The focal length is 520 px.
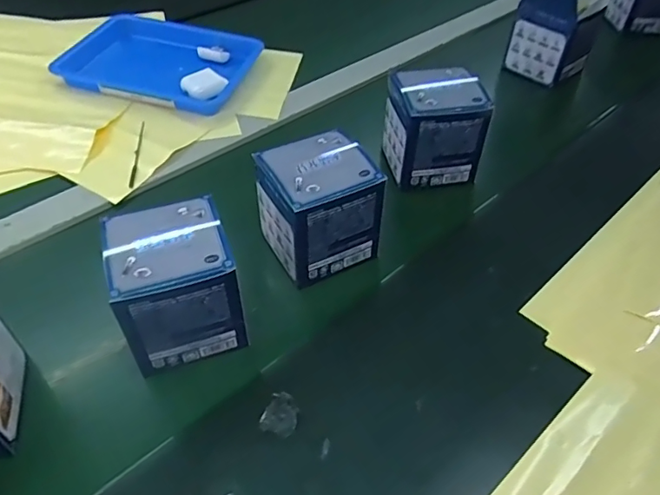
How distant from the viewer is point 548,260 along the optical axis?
87.8cm

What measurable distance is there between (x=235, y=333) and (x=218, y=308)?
0.114 feet

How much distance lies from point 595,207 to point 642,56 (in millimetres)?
210

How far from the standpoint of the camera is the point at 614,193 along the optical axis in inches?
27.41

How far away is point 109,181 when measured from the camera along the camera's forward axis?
52.2cm

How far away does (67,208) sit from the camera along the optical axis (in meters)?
0.503

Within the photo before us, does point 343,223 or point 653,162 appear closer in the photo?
point 343,223

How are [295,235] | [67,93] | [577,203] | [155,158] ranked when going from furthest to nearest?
1. [577,203]
2. [67,93]
3. [155,158]
4. [295,235]

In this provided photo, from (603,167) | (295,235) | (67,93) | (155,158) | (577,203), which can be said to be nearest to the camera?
(295,235)

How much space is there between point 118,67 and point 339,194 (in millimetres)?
409

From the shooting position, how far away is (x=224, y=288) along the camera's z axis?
1.141 feet

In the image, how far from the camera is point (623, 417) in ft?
1.091

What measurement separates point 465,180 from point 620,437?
0.918 feet

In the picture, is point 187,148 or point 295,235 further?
point 187,148

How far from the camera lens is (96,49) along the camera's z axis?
2.135 feet

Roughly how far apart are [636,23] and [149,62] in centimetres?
67.0

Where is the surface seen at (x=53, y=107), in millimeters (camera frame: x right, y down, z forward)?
(-315, -159, 592)

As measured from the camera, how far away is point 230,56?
0.682m

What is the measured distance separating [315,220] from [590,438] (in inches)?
9.37

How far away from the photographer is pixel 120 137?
0.559 m

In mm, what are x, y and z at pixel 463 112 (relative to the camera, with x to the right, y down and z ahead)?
(120, -122, 470)

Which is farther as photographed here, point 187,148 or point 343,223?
point 187,148

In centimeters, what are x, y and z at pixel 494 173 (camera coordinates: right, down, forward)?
(27.0, -12.2, 85.6)
